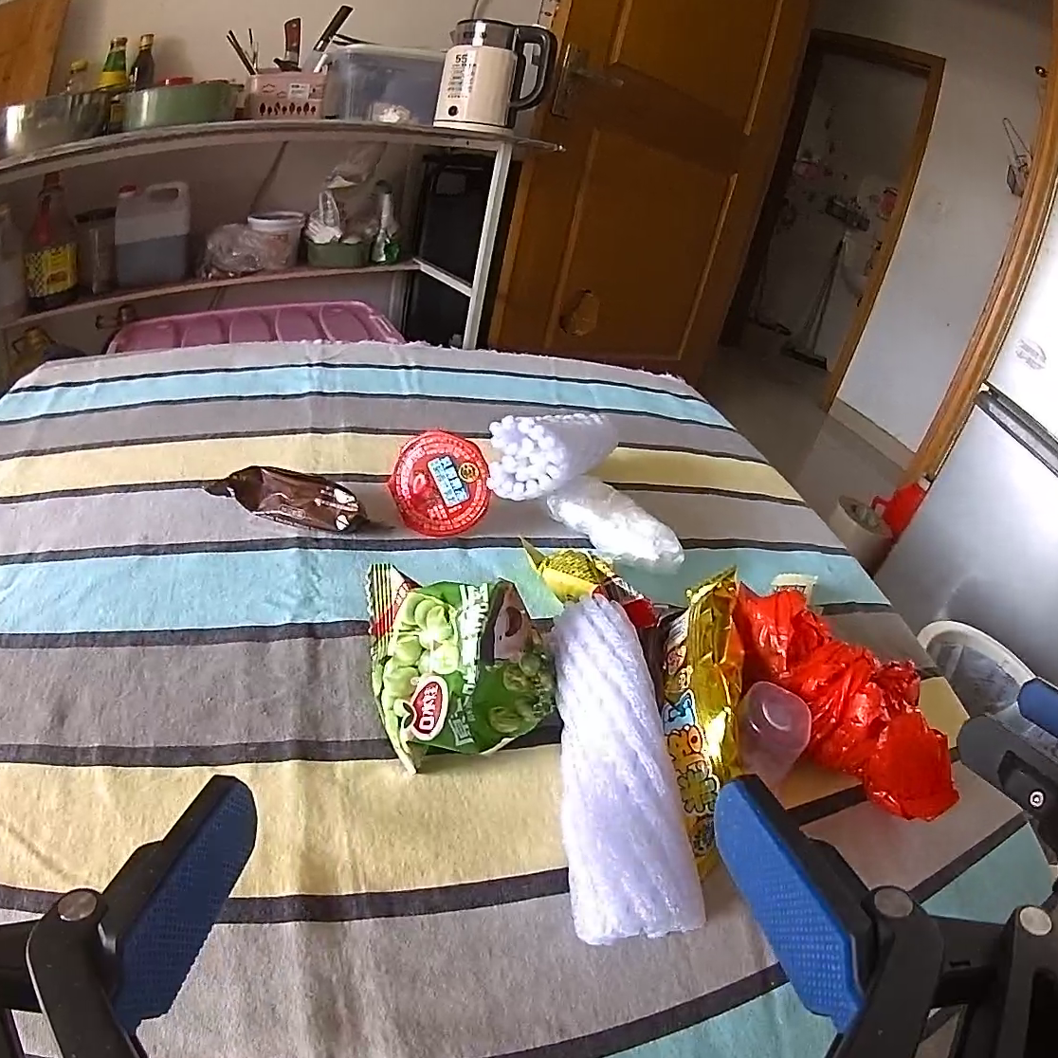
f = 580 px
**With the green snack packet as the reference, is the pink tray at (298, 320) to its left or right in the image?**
Left.

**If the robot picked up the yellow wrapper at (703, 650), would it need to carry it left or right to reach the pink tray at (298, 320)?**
Left.

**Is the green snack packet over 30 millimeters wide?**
Yes.

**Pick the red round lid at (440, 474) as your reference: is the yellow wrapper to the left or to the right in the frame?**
Right.

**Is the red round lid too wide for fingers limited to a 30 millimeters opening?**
Yes.

